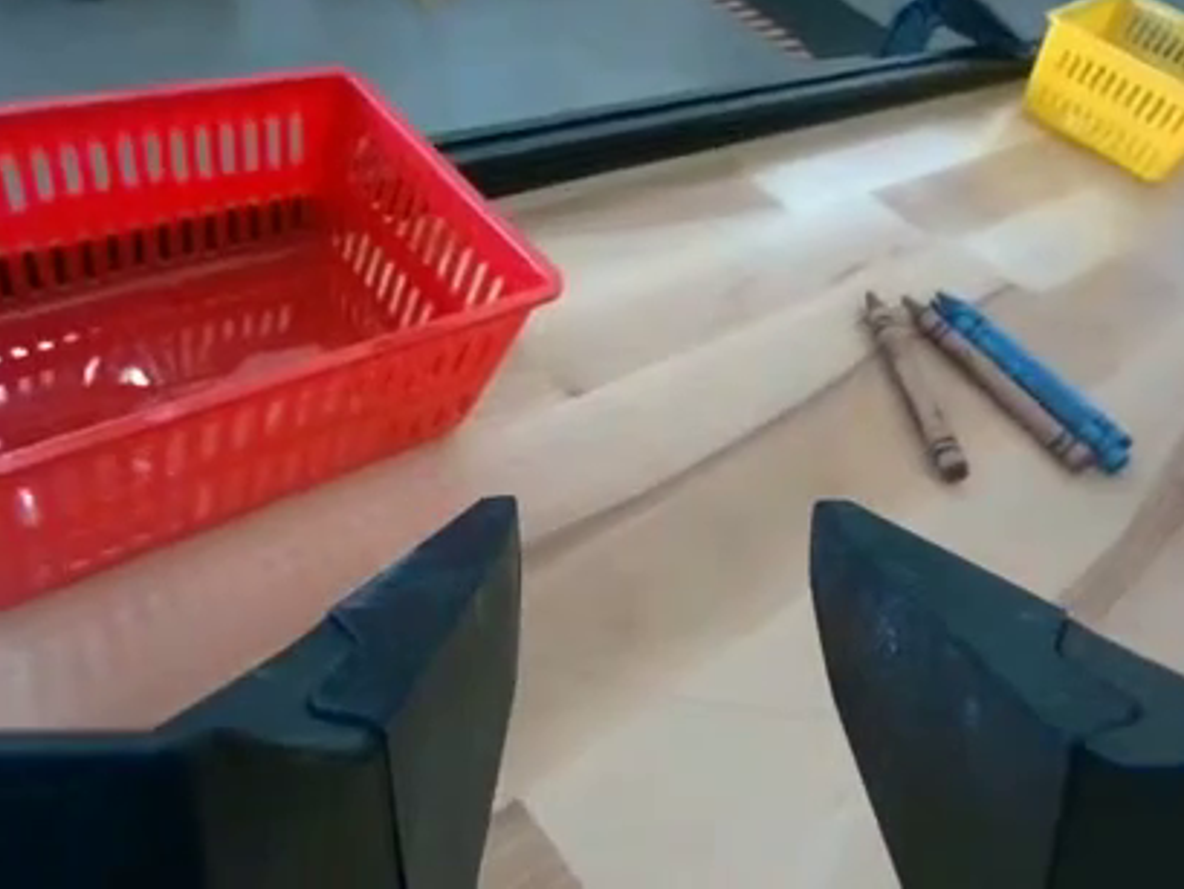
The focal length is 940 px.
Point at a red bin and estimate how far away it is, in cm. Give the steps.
Pixel: (111, 308)
Edge pixels: (89, 96), (229, 517)
Span in the image = √((229 − 89)² + (517 − 96)²) = 444 px
Physical span ≈ 11.5 cm
Depth = focal length × physical span / span in the image = 940 × 11.5 / 444 = 24.3 cm
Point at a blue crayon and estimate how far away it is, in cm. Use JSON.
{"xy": [1034, 383], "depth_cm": 34.3}
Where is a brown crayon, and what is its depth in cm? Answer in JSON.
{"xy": [913, 389], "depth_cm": 33.3}
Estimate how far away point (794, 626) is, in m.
0.250
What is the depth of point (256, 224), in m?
0.290
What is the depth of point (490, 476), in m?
0.262
